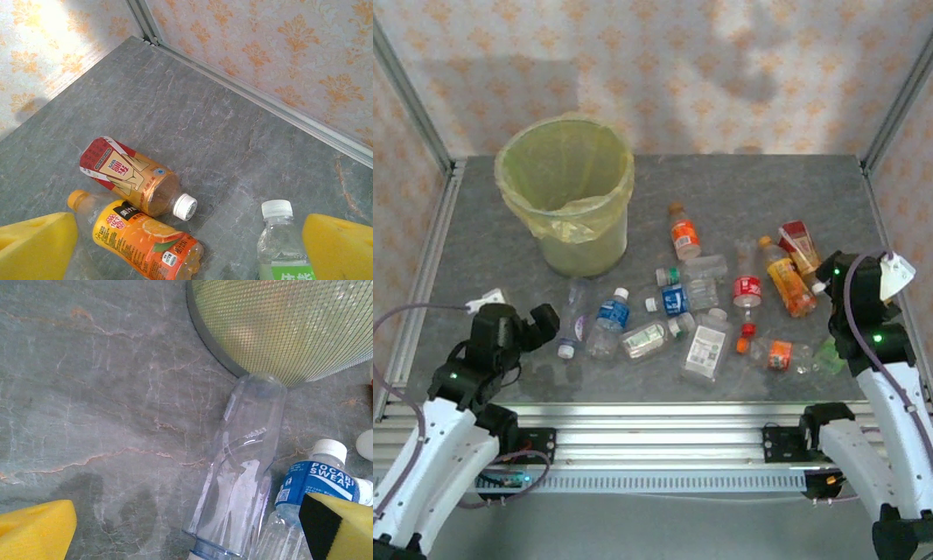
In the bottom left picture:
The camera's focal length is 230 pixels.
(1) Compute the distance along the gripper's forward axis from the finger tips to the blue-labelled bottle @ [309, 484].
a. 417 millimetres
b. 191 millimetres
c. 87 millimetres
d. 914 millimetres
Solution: c
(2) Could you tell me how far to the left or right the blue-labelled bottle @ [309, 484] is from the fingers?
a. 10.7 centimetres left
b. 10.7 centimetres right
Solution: b
